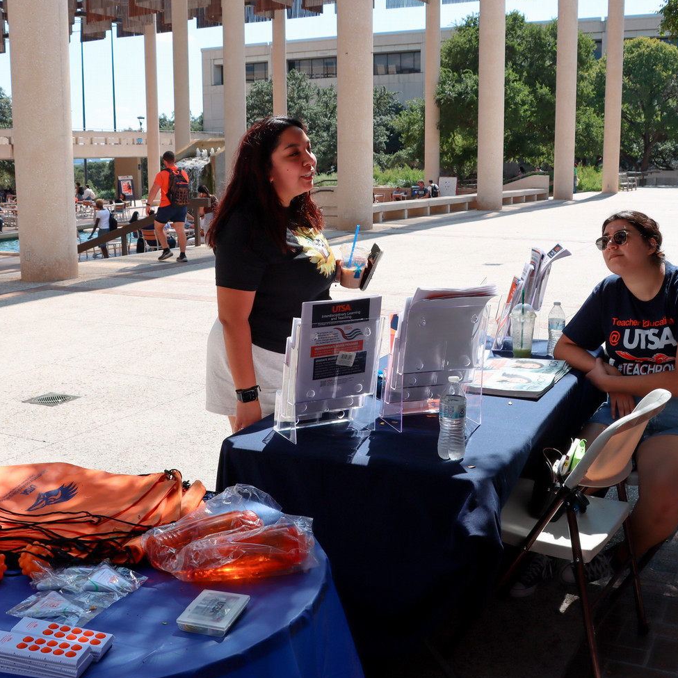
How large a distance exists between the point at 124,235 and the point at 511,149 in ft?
97.4

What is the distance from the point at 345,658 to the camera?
2.03 m

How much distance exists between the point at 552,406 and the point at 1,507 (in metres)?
2.02

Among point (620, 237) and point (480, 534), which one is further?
point (620, 237)

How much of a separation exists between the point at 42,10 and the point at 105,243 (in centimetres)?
658

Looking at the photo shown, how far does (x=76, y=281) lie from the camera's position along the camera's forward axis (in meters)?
11.6

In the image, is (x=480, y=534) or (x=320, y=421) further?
(x=320, y=421)

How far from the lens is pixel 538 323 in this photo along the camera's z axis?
7797mm

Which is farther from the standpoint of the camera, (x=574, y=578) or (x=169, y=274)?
(x=169, y=274)

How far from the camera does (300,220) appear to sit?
333 centimetres

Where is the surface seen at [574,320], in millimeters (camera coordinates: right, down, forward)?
(1100, -88, 3873)

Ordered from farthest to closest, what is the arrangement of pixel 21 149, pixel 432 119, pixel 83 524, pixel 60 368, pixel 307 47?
pixel 307 47 → pixel 432 119 → pixel 21 149 → pixel 60 368 → pixel 83 524

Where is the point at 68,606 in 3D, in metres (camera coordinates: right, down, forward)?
(-0.61, 0.60, 1.85)

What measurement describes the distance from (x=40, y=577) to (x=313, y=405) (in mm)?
1087

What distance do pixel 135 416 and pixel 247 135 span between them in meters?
2.88

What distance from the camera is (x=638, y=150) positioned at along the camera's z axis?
6149cm

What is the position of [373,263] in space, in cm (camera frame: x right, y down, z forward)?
(14, -31, 344)

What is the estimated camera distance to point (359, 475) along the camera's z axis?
2.57m

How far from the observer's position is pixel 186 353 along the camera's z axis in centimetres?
721

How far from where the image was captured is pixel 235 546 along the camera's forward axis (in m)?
2.02

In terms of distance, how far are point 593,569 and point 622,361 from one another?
982 millimetres

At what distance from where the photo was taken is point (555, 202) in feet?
102

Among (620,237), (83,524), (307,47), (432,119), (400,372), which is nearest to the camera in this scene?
(83,524)
